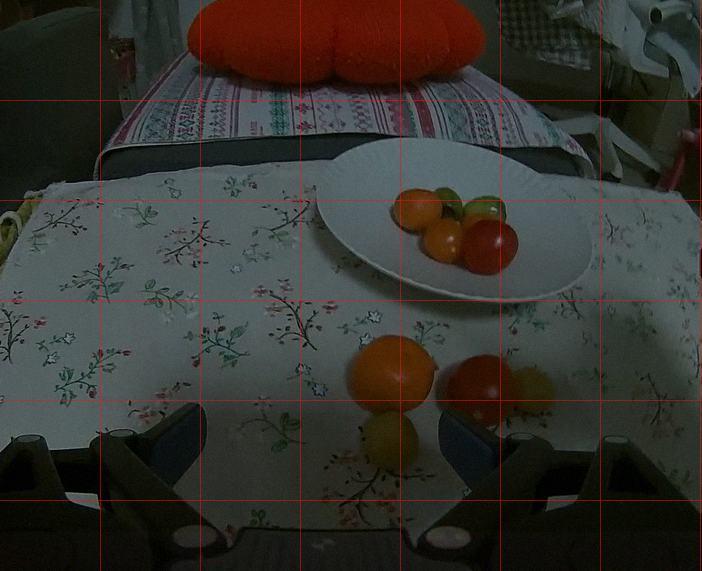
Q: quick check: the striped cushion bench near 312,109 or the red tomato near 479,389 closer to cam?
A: the red tomato
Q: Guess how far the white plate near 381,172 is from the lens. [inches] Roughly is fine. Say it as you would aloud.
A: fourteen inches
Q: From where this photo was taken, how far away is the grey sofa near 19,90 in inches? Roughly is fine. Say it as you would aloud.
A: thirteen inches
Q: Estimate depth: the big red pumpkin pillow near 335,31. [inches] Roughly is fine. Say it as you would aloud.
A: fifteen inches
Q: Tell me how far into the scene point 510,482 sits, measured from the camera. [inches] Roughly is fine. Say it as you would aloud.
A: three inches
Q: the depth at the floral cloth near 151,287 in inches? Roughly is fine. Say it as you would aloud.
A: eleven inches
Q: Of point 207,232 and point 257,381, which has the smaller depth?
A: point 257,381
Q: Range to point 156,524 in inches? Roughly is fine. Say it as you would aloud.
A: two inches
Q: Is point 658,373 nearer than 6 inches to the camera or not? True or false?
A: false
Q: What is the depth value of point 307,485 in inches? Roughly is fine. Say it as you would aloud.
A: seven inches
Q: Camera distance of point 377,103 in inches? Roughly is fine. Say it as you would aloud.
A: seventeen inches
